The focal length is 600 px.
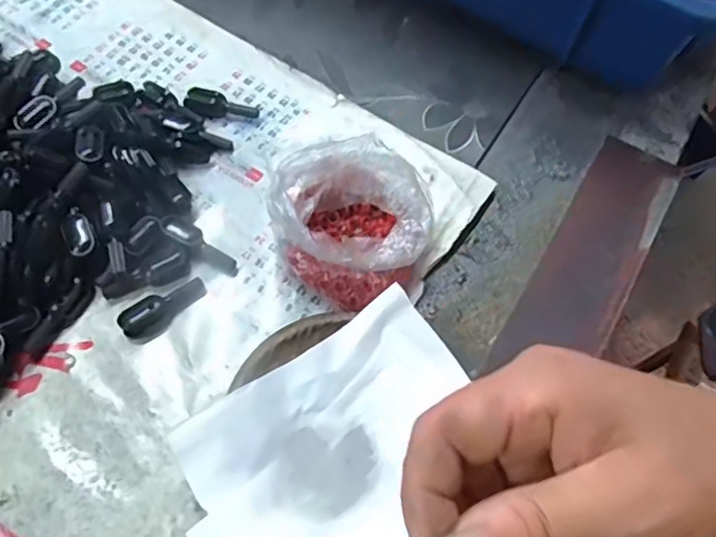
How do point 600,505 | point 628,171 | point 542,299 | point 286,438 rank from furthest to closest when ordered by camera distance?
point 628,171
point 542,299
point 286,438
point 600,505

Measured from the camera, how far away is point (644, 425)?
181 mm

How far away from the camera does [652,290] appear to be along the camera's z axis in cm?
102.6

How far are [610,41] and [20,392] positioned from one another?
362 millimetres

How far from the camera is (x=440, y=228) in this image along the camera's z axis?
32.5cm

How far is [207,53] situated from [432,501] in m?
0.307

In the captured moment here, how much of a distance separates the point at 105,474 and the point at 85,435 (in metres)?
0.021

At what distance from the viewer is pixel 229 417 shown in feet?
0.853

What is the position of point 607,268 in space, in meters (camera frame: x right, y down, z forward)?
(0.133, 0.000, 0.322)

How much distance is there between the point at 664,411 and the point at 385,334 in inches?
5.03

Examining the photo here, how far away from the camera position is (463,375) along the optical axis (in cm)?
27.4

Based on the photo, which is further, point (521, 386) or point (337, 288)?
point (337, 288)

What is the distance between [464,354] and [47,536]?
0.662 feet

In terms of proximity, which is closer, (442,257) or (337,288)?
(337,288)

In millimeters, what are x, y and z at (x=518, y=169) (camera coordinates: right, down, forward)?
(93, -58, 351)

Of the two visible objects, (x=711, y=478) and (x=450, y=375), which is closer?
(x=711, y=478)

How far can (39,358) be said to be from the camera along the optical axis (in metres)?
0.287

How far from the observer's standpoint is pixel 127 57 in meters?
0.373

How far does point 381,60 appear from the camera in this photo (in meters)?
0.387

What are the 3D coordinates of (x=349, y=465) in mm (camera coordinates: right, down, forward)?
(-4, 87, 266)

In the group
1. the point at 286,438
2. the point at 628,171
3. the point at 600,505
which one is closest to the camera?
the point at 600,505

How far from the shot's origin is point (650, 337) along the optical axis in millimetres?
1011
